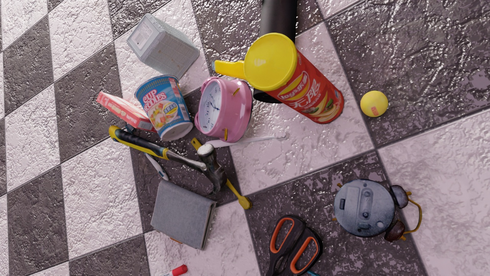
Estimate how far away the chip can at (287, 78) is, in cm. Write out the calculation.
Opposite edges: (252, 43), (330, 122)
Physical size across the view: about 16.1 cm
Apparent size = sqrt((330 - 252)^2 + (122 - 43)^2) = 111 px
Focal length: about 350 px
Depth = focal length * physical size / apparent size = 350 * 16.1 / 111 = 50.8 cm
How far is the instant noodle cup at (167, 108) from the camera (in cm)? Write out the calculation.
Opposite edges: (153, 77), (174, 140)
Physical size across the view: about 13.5 cm
Apparent size = sqrt((174 - 153)^2 + (140 - 77)^2) = 66 px
Depth = focal length * physical size / apparent size = 350 * 13.5 / 66 = 71.6 cm
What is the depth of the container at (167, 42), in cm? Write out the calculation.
Opposite edges: (134, 28), (189, 68)
Physical size across the view: about 14.1 cm
Apparent size = sqrt((189 - 134)^2 + (68 - 28)^2) = 68 px
Depth = focal length * physical size / apparent size = 350 * 14.1 / 68 = 72.6 cm
